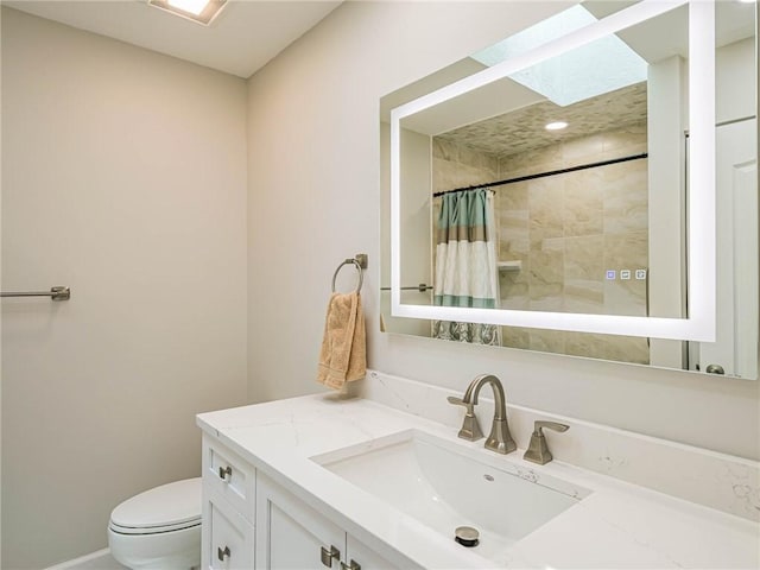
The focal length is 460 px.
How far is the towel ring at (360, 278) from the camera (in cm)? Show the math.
Edge pixels: (357, 256), (357, 293)
Physical size ≈ 13.6 cm
Size in pixels = 293 - 256 = 37 px
Distance from the camera = focal length · physical size / size in pixels = 460 · 13.6 / 37 = 169.1 cm
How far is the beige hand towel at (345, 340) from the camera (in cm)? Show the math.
Edge pixels: (341, 293), (341, 390)
Physical size ≈ 34.6 cm
Size in pixels = 390 - 293 = 97 px
Distance from the camera = focal length · physical size / size in pixels = 460 · 34.6 / 97 = 164.1 cm
